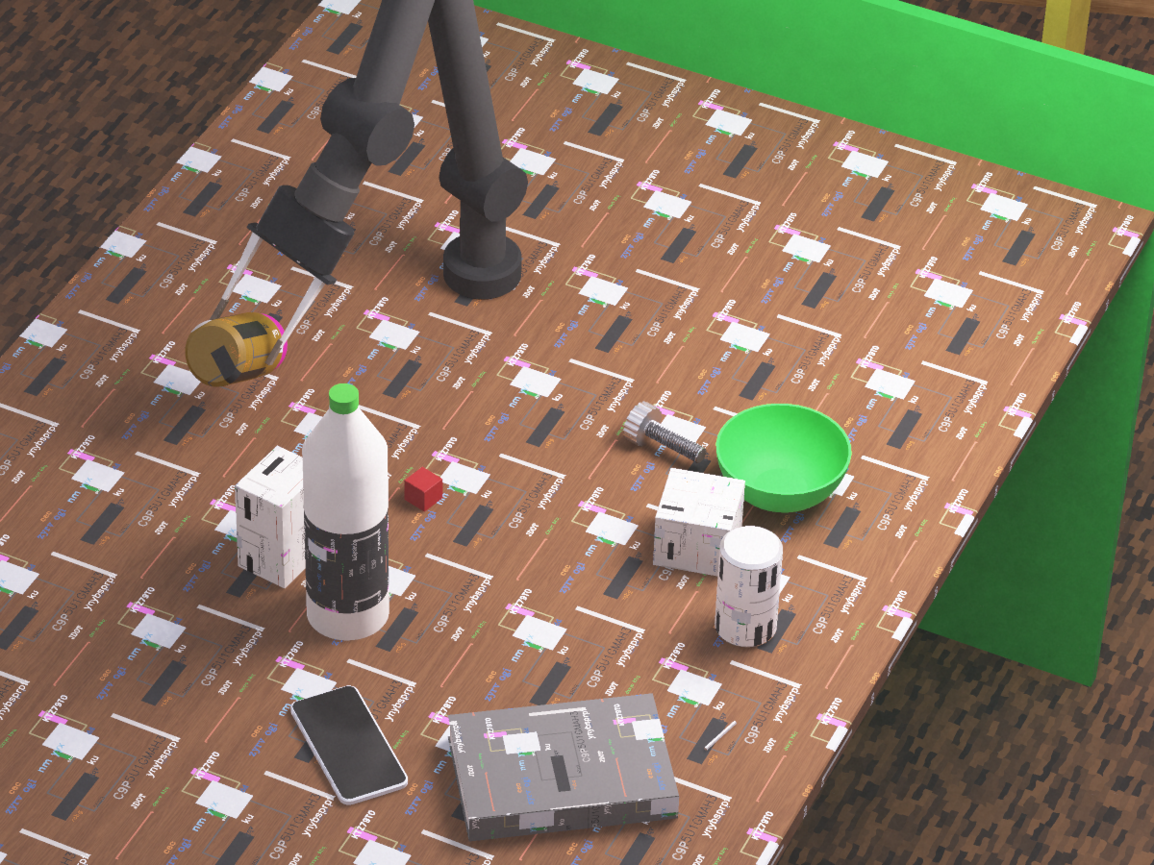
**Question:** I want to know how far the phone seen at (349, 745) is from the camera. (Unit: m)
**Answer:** 4.18 meters, roughly.

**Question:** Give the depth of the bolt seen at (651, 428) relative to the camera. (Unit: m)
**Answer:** The bolt seen at (651, 428) sits about 4.52 meters away.

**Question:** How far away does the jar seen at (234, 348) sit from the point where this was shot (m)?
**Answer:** Roughly 4.43 meters from the viewpoint.

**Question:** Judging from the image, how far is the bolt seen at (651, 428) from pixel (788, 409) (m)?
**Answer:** 0.15 meters

